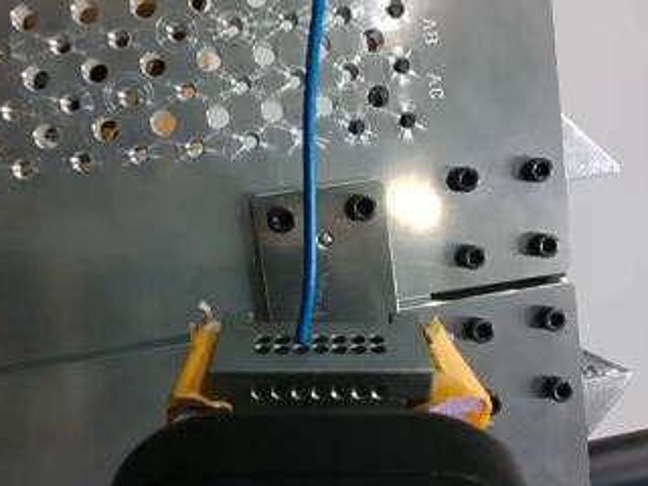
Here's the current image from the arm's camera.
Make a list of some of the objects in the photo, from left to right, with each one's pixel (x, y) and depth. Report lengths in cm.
1. black bolt: [280, 219], 22.4 cm
2. black bolt: [361, 207], 22.6 cm
3. black bolt: [377, 96], 23.0 cm
4. black bolt: [466, 179], 23.6 cm
5. black bolt: [470, 256], 24.0 cm
6. black bolt: [478, 331], 24.3 cm
7. black bolt: [537, 169], 24.0 cm
8. black bolt: [545, 246], 24.3 cm
9. black bolt: [549, 318], 24.5 cm
10. black bolt: [557, 389], 25.1 cm

